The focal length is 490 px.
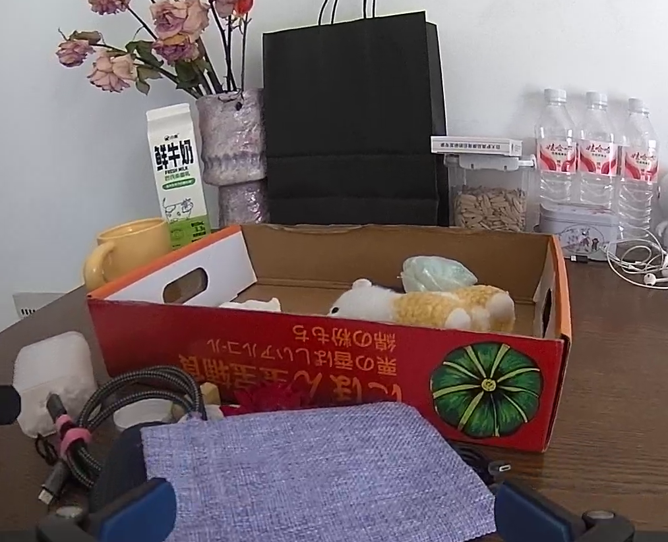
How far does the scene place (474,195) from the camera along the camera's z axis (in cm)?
62.3

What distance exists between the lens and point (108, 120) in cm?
93.9

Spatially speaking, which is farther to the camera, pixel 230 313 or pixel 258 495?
pixel 230 313

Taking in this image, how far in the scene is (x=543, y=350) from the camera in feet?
0.719

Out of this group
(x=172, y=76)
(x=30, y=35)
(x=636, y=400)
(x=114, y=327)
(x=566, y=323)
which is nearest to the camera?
(x=566, y=323)

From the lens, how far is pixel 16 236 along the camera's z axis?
116.7 centimetres

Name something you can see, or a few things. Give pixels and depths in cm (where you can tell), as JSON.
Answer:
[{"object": "purple fabric pouch", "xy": [309, 490], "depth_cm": 18.1}, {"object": "coiled braided cable", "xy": [83, 458]}, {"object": "red cardboard box", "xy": [336, 353], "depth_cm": 26.4}, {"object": "plush sheep", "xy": [421, 303], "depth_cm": 29.9}, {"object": "seed jar", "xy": [488, 188], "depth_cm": 62.1}, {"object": "frosted plastic case", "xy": [53, 375], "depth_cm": 28.8}]

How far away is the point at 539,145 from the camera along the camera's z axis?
63.9cm

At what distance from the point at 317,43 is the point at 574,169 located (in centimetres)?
40.0

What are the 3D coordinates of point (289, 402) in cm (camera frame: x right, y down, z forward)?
(-2.3, 6.9, 25.1)

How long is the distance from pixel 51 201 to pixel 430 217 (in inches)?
36.66

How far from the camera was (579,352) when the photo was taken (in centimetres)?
34.8

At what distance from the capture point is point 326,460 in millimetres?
199

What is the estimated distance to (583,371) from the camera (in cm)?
32.0

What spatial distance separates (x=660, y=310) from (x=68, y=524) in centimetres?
51.1

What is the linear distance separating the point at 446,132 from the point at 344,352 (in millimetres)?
533

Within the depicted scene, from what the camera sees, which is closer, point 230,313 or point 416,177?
point 230,313

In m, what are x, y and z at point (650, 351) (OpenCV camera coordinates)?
(0.261, 0.054, 0.340)
